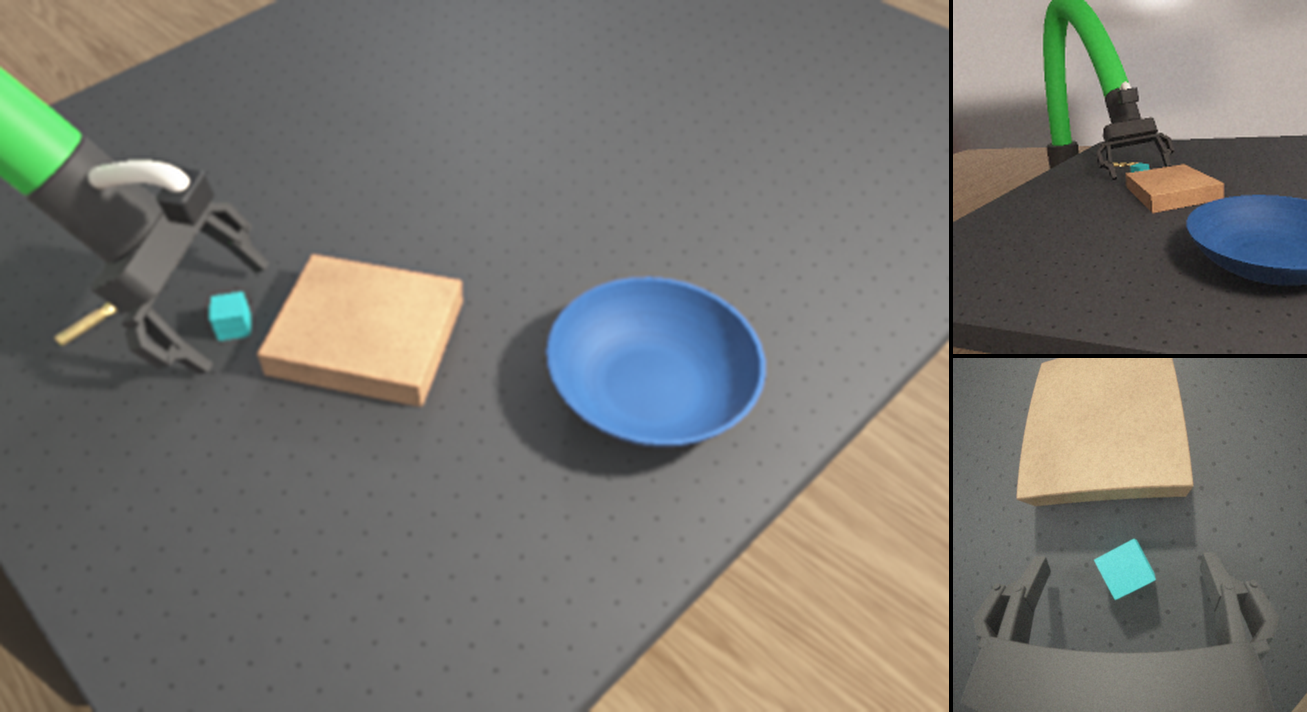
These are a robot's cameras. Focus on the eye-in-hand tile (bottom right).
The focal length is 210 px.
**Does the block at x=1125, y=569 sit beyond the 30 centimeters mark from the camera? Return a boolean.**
False

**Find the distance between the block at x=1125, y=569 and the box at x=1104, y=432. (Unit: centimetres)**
About 8.1 centimeters

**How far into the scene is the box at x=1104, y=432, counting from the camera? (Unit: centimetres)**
About 11.6 centimeters

